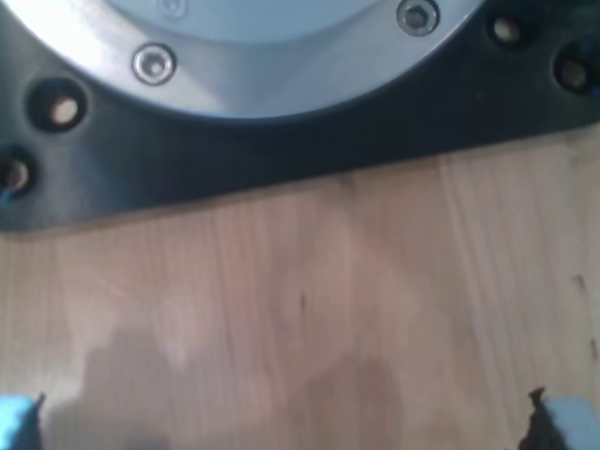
Depth comparison of the wooden tabletop at 342,302 and the point at 565,446: the farther is the wooden tabletop at 342,302.
A string stretched from the wooden tabletop at 342,302 to the black base plate at 276,156 would measure thirty-five millimetres.
From where the picture was taken, the black base plate at 276,156 is about one hundred seventy-seven millimetres away.
Relative to the camera, the point at 130,259 sits at a depth of one hundred seventy-nine millimetres.
